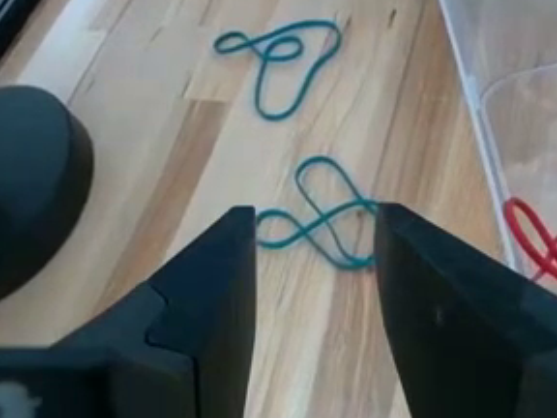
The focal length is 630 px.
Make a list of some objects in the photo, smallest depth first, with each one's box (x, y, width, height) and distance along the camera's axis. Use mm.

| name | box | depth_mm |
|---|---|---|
| blue rubber band | [255, 155, 122, 116] | 296 |
| blue rubber band | [213, 19, 129, 103] | 394 |

